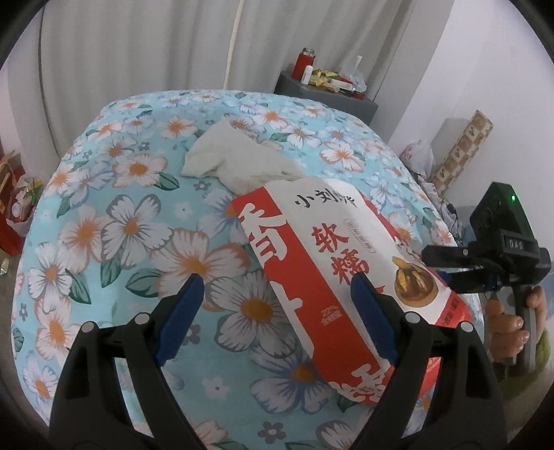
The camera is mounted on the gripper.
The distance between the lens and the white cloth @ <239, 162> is 240 mm.
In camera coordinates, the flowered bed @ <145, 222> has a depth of 164 mm.
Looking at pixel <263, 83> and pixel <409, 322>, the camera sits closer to pixel <409, 322>.
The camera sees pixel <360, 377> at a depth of 91 mm.
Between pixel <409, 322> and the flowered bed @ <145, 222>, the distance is 199 mm.
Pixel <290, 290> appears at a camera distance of 129 mm.
